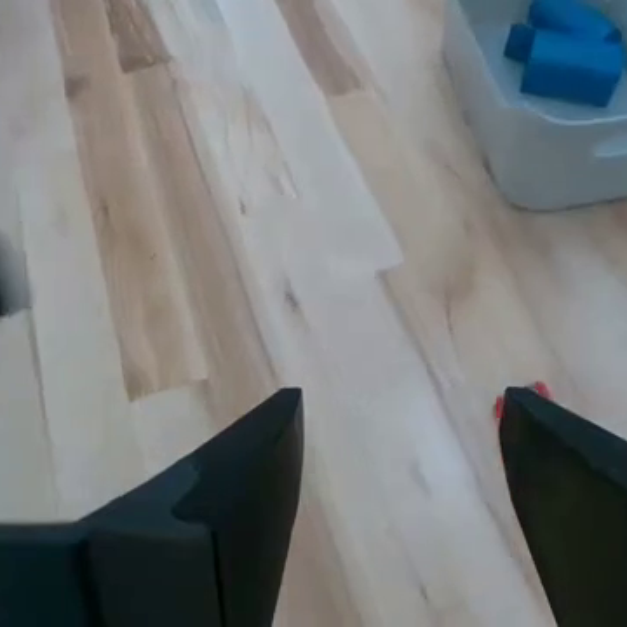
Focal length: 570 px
What is the longest measurement of the block seen at [573, 67]? No need to be exact. approximately 61 mm
Who's closer to the camera, the white bin seen at [573, 155] or the block seen at [573, 67]? the white bin
